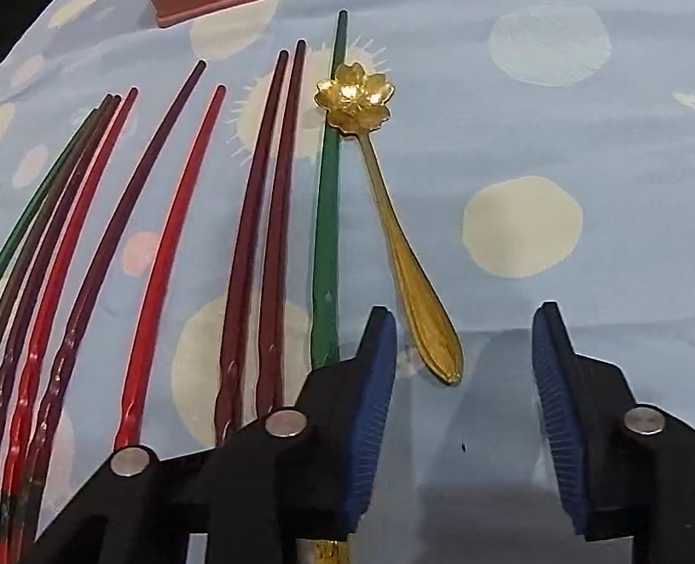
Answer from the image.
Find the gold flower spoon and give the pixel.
x=379, y=175
